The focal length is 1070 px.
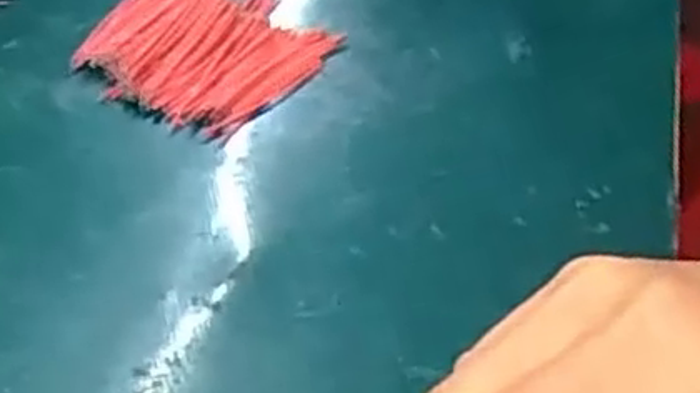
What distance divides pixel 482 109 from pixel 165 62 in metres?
0.11

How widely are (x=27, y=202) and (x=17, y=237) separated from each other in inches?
0.59

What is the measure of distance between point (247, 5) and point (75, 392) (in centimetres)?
16.8

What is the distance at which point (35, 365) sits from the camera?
30.9cm

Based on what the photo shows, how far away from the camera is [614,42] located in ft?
1.31

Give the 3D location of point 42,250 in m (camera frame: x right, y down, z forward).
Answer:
(-0.098, 0.017, 0.335)

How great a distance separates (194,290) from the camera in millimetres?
327

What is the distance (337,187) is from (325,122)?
0.03 meters

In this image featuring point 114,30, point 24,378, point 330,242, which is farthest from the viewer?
point 114,30

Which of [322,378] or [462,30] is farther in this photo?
[462,30]

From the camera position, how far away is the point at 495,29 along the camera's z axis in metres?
0.41

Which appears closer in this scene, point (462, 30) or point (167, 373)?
point (167, 373)

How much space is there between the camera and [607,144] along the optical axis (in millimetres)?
367

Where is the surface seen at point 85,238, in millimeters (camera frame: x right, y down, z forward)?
(-85, 14, 340)

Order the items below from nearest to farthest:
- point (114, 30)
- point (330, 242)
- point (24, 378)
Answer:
point (24, 378)
point (330, 242)
point (114, 30)

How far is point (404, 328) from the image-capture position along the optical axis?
12.59 inches

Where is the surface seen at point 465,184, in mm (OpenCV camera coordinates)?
(37, -4, 354)

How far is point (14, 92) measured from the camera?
1.248 feet

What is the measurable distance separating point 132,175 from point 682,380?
20.5cm

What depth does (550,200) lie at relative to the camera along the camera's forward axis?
0.35 meters

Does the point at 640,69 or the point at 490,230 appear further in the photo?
the point at 640,69

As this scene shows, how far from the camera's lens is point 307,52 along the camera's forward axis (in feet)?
1.30

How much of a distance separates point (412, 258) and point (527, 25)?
0.388 feet
